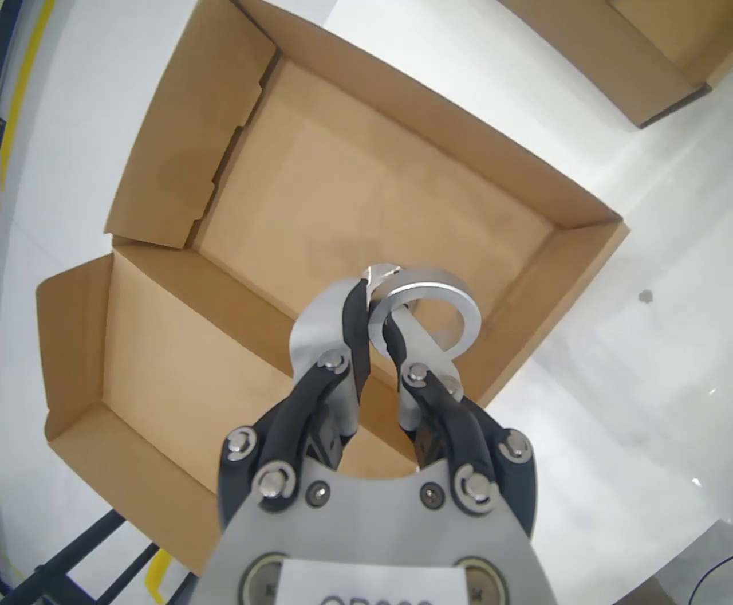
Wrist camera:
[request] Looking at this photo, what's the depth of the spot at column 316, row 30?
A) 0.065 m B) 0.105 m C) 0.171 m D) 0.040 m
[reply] C)
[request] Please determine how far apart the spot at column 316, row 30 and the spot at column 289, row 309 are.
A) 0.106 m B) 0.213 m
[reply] B)
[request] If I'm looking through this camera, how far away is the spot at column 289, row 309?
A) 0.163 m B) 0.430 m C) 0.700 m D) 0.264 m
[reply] D)
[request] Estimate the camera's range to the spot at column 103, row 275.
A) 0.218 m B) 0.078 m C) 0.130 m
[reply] A)
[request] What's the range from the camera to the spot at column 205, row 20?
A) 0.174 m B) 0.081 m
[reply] A)
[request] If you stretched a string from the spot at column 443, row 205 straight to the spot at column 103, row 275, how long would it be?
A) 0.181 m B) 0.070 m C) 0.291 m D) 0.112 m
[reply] C)
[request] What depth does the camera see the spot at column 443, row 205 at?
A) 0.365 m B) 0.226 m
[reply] B)
